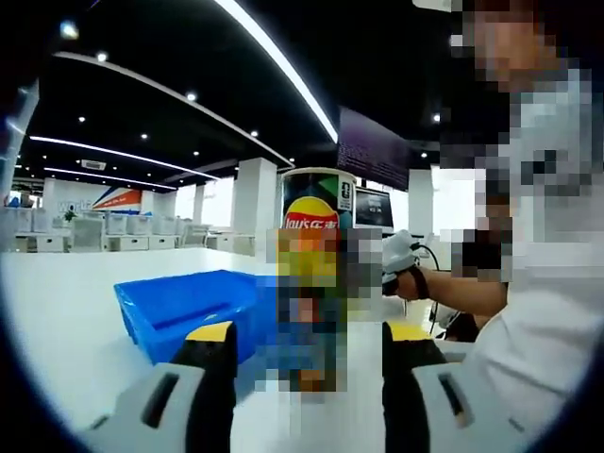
camera-to-blue box seen at (184, 307) distance (inches)	10.2
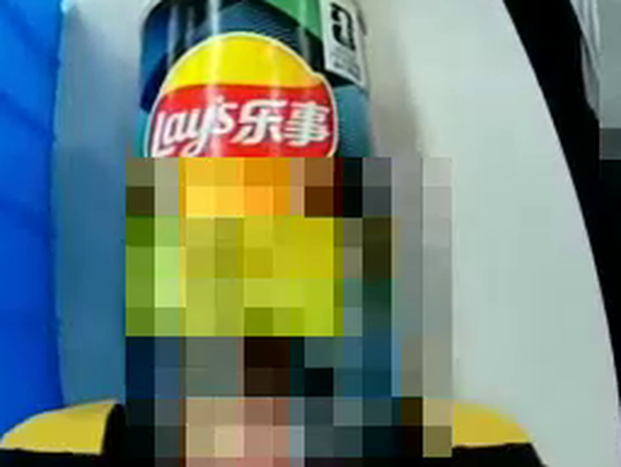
camera-to-table seen at (440, 56) distance (inches)	7.1
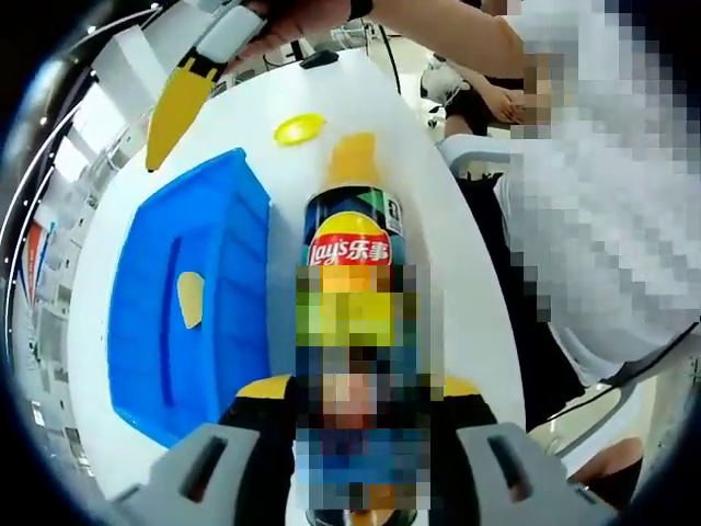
camera-to-yellow lid seen at (299, 128) distance (inches)	10.6
